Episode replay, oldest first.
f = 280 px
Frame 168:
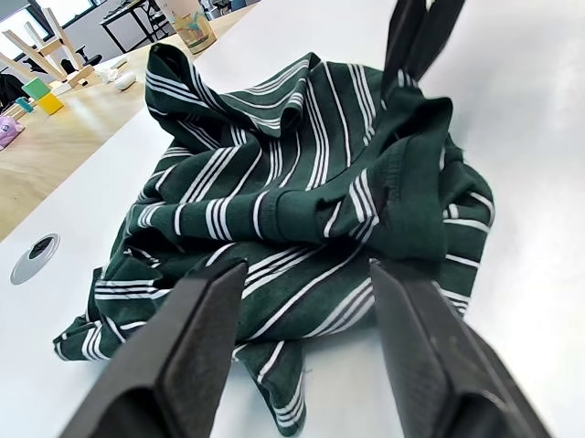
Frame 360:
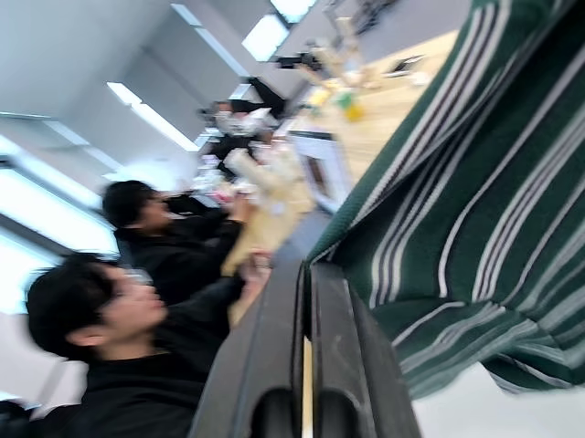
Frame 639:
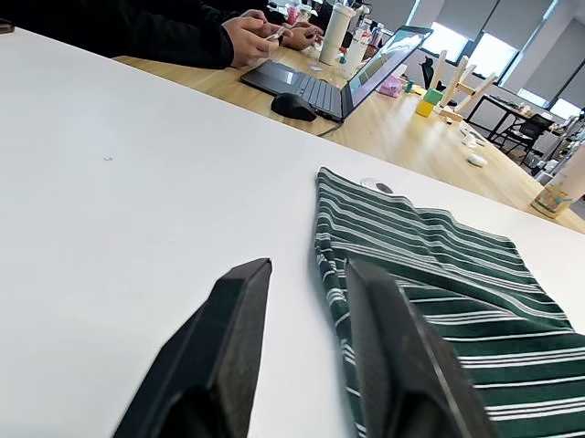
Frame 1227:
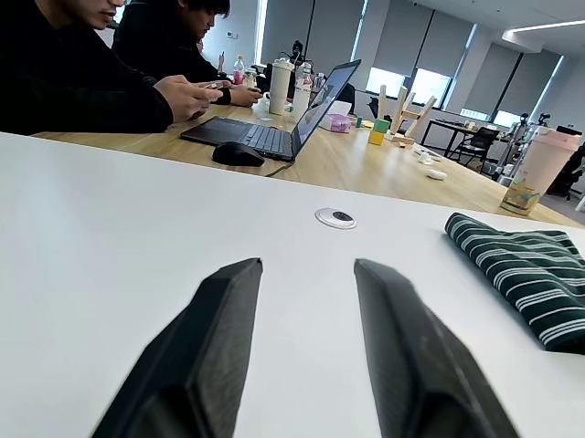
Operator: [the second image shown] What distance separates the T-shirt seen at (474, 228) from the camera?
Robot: 11.5 cm.
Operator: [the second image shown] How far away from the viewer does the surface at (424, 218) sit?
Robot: 11.1 cm.
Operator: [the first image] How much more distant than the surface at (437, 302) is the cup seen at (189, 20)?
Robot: 46.3 cm.
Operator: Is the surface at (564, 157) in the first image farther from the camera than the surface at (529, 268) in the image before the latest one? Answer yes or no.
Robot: No.
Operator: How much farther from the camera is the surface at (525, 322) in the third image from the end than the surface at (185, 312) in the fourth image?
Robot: 7.8 cm.
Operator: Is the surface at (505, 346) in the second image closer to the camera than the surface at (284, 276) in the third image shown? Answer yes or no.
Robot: Yes.
